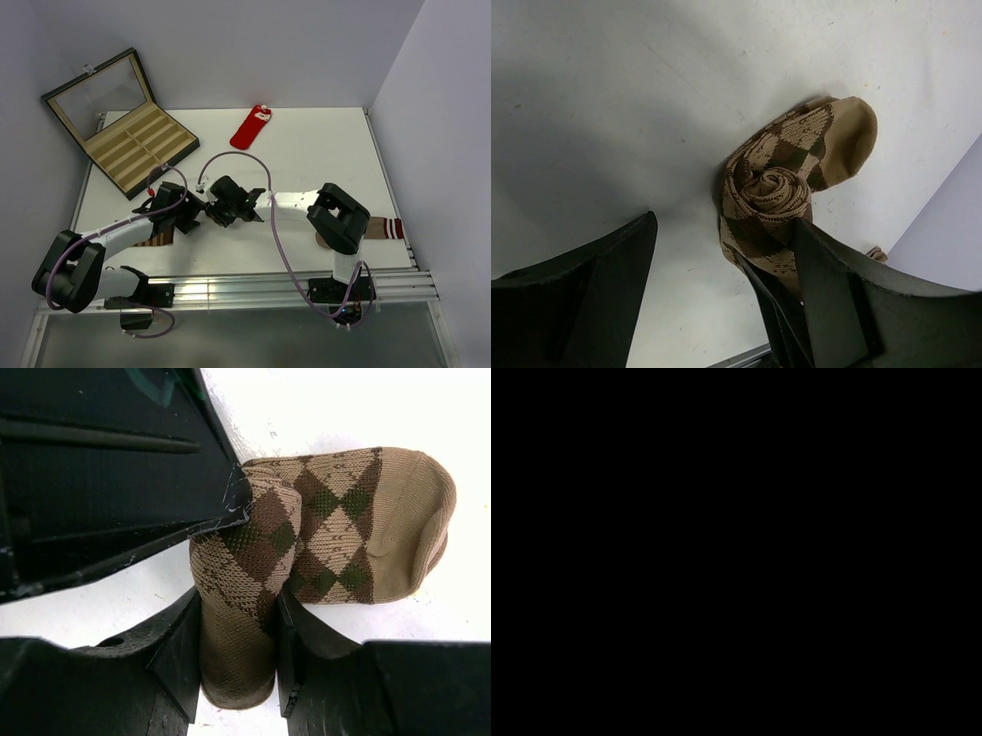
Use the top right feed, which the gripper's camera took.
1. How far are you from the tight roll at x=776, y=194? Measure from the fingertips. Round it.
The fingertips are 3 centimetres from the tight roll at x=776, y=194.
